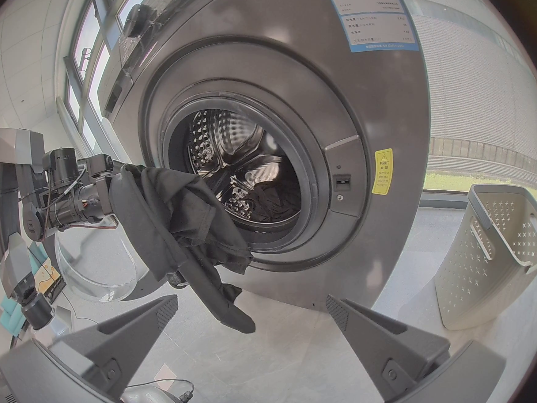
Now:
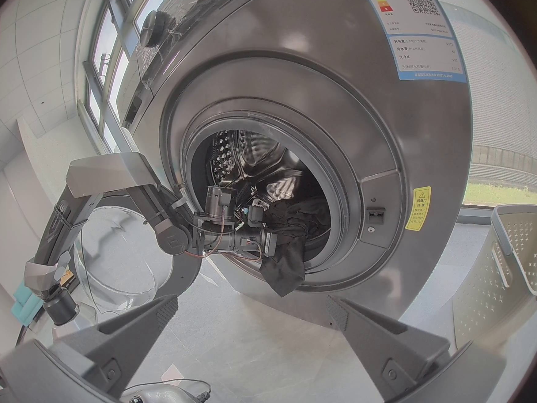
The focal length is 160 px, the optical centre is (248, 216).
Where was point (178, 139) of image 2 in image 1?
[156, 124]
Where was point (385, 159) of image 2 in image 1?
[345, 126]
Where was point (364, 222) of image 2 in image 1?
[332, 190]
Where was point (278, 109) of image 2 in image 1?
[246, 88]
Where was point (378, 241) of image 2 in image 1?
[348, 209]
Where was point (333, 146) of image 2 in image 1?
[297, 118]
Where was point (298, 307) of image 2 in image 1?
[281, 290]
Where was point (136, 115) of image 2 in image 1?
[116, 103]
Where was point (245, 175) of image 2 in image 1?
[224, 164]
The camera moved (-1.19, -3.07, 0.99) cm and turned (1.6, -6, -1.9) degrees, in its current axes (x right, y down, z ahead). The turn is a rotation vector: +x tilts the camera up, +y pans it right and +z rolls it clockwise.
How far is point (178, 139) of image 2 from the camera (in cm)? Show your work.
Match in image 1: (156, 124)
Lens distortion: too large to triangulate
Depth by eye ≈ 25.8 cm
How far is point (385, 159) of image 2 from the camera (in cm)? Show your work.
Match in image 1: (345, 126)
Lens distortion: too large to triangulate
Depth by eye ≈ 11.3 cm
